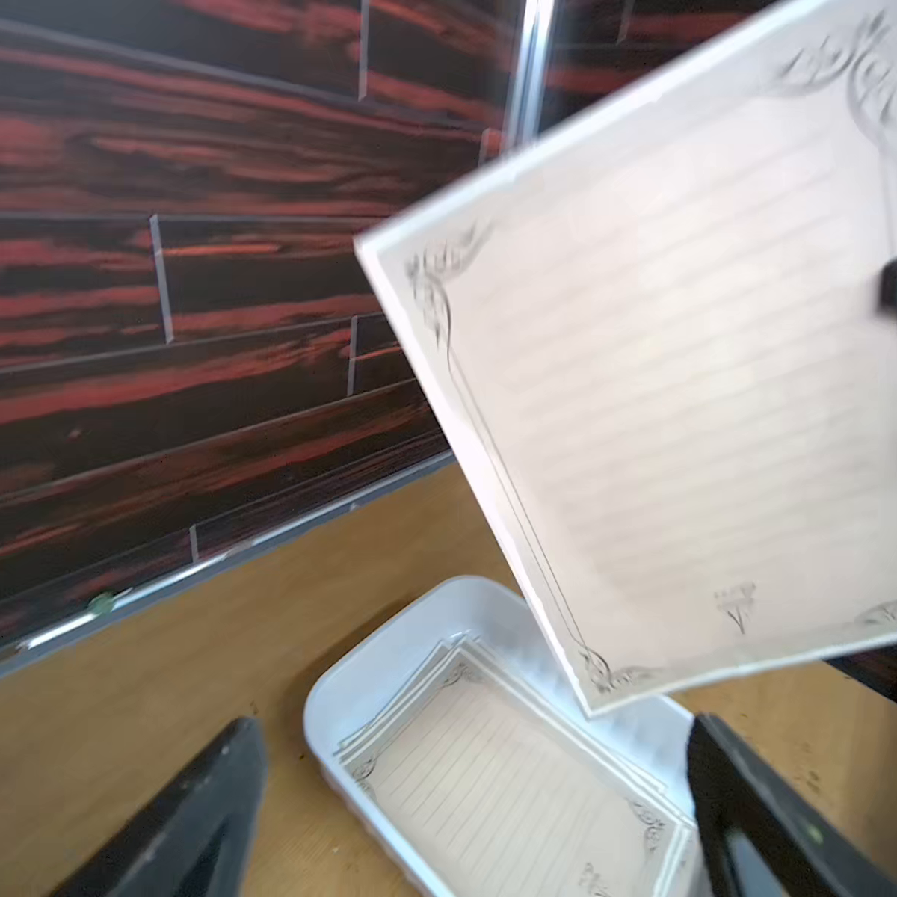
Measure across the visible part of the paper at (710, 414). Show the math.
Actual span ≈ 25.0 cm
Endpoints: (638, 84), (766, 667)
Apparent span = √((766 - 638)² + (667 - 84)²) = 597 px
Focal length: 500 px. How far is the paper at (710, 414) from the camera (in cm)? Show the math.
Depth = focal length · actual span / apparent span = 500 · 25.0 / 597 = 20.9 cm
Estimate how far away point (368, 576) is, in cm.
63.4
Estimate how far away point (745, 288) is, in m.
0.196
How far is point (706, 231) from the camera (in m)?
0.192
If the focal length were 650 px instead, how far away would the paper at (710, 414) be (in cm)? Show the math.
Depth = focal length · actual span / apparent span = 650 · 25.0 / 597 = 27.2 cm
